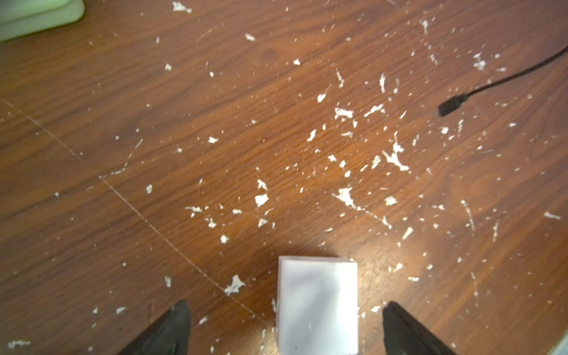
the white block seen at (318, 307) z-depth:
4.6 inches
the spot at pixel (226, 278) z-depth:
5.4 inches
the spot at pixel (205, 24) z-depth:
6.5 inches
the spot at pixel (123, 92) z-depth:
5.8 inches
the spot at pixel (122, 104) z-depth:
5.7 inches
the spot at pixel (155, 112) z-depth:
5.8 inches
